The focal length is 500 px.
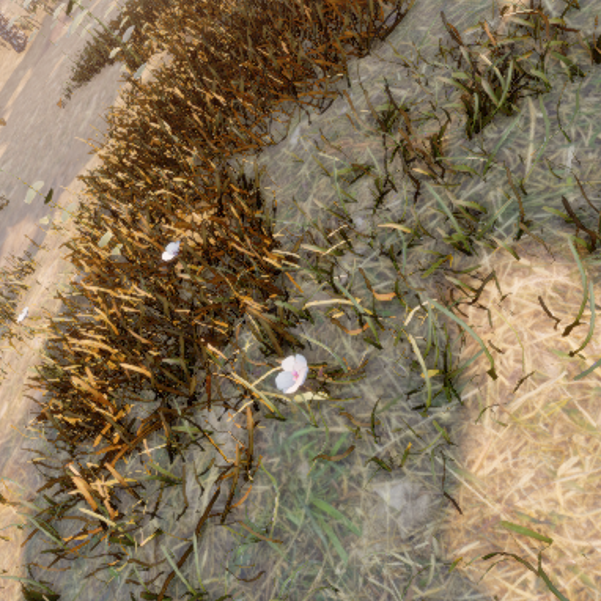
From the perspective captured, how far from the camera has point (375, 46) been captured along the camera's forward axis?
440 cm

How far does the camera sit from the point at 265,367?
134 inches

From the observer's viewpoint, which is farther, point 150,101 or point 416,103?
point 150,101

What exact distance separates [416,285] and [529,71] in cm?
159

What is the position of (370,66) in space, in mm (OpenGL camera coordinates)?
(608, 2078, -4291)

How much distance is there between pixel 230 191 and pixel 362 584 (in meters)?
3.25

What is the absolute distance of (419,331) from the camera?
111 inches

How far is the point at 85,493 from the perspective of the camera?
3.41 meters

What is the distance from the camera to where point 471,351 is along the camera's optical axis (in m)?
2.60

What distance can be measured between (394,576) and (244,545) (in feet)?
2.94

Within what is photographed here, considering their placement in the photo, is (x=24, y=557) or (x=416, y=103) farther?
(x=24, y=557)

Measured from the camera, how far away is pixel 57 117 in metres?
11.7

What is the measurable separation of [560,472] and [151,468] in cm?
254

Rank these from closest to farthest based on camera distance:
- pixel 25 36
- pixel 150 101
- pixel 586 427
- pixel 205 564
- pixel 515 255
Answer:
pixel 586 427 < pixel 515 255 < pixel 205 564 < pixel 150 101 < pixel 25 36

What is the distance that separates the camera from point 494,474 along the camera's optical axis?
2.30 metres

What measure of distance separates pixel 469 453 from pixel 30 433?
167 inches

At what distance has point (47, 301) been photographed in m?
6.43

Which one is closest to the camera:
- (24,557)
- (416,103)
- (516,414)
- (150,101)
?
(516,414)

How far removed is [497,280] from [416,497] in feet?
3.72

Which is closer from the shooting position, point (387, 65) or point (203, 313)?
point (203, 313)

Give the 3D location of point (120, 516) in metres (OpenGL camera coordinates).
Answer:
(-1.25, -1.46, -3.56)

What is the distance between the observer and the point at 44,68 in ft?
55.2

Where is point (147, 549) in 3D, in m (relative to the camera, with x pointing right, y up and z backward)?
(-0.98, -1.55, -3.31)
